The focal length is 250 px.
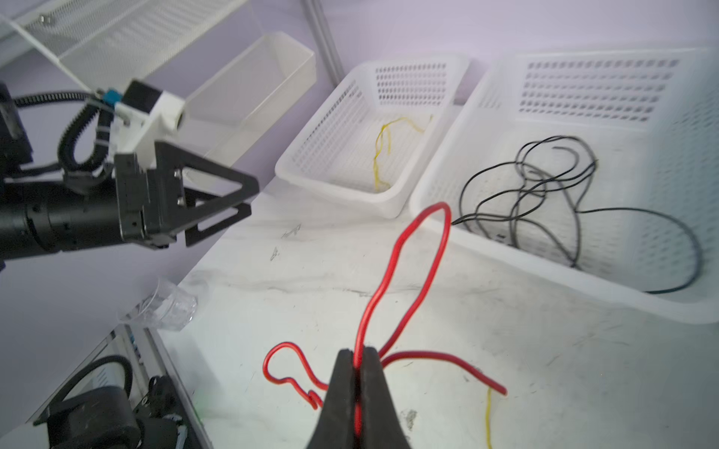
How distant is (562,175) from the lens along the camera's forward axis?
1.230 feet

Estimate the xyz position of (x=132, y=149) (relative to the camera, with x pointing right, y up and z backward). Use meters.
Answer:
(-0.198, 0.057, -0.225)

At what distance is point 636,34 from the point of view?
1.147 ft

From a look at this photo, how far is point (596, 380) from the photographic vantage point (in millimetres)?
253

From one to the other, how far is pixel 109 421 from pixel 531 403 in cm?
44.7

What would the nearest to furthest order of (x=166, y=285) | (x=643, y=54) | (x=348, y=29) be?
1. (x=643, y=54)
2. (x=166, y=285)
3. (x=348, y=29)

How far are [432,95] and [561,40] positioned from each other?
218mm

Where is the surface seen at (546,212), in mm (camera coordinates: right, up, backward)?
(269, 6, -353)

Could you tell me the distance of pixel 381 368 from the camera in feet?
0.263

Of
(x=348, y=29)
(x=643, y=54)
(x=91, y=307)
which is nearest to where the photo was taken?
(x=643, y=54)

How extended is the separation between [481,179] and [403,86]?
0.929ft

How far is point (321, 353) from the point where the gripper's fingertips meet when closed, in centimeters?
30.0

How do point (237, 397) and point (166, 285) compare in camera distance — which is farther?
point (166, 285)

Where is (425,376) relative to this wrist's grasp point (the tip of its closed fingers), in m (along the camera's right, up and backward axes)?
(0.086, -0.129, -0.208)

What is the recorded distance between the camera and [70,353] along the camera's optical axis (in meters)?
0.490

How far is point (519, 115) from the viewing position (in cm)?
45.7

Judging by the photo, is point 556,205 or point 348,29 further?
point 348,29

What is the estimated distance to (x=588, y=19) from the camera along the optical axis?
0.366m

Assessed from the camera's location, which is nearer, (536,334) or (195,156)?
(195,156)

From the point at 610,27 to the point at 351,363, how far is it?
0.547 meters

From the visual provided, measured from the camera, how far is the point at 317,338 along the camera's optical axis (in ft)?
1.229

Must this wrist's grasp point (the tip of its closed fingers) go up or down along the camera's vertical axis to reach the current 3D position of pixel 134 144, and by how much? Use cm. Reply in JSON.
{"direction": "up", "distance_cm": 11.1}

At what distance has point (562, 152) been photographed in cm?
39.5

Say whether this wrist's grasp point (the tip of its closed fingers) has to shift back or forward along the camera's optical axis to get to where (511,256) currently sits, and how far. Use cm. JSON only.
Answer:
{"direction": "forward", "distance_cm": 15.0}

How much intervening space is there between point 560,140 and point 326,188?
0.385m

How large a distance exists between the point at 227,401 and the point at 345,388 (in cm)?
40.4

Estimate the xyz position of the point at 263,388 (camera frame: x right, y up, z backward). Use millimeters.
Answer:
(-131, -229, -360)
